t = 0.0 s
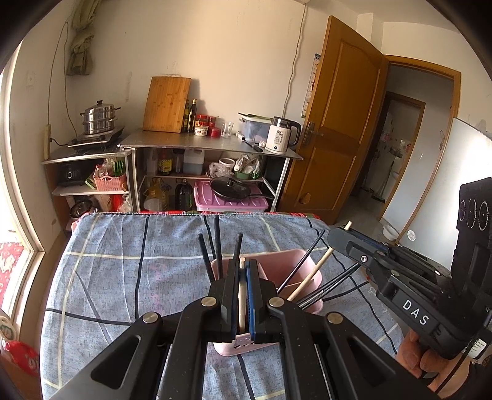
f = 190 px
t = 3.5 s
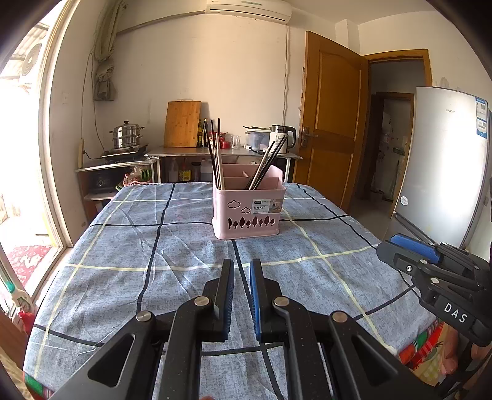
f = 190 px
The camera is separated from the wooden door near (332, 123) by 145 centimeters.
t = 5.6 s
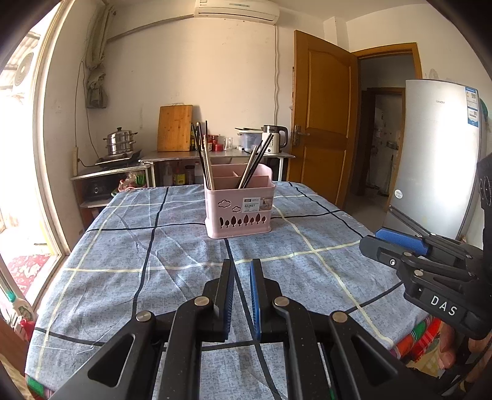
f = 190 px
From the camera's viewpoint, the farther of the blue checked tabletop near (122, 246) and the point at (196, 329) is the blue checked tabletop near (122, 246).
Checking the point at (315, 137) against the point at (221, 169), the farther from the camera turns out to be the point at (315, 137).
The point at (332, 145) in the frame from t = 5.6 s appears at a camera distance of 161 centimeters.
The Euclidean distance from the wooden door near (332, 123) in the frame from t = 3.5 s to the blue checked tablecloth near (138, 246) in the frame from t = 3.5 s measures 176 centimeters.
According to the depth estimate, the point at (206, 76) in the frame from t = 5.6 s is 139 centimeters from the camera.
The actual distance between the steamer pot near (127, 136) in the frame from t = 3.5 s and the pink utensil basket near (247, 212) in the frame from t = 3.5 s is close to 137 centimeters.
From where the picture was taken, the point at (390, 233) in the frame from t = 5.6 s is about 14 centimeters away.
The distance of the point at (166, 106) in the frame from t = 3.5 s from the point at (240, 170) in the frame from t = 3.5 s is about 151 centimeters.
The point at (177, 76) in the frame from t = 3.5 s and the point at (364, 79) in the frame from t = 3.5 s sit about 185 centimeters from each other.
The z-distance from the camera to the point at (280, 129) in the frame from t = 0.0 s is 110 centimeters.
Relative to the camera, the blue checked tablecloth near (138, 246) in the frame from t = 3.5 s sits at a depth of 34 centimeters.
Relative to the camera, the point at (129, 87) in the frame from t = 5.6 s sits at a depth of 124 centimeters.
